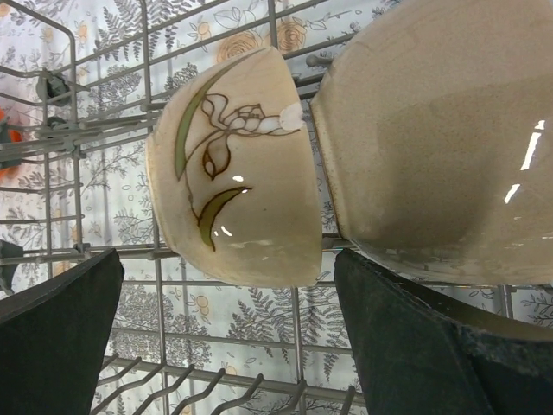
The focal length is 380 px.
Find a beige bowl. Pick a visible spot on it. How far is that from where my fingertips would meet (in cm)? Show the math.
Where the fingertips would meet: at (227, 258), depth ≈ 14.9 cm
Beige bowl: at (232, 175), depth ≈ 13.5 cm
Forward = object depth - fingertip depth = 13.5 - 14.9 = -1.4 cm
Right of the fingertips ≈ 0.2 cm
Down from the fingertips ≈ -3.2 cm
Straight-line distance = √(forward² + right² + down²) = √((-1.4)² + 0.2² + (-3.2)²) = 3.5 cm
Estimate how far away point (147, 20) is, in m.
0.340
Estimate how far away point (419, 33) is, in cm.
10.4
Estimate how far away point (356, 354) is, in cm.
12.6
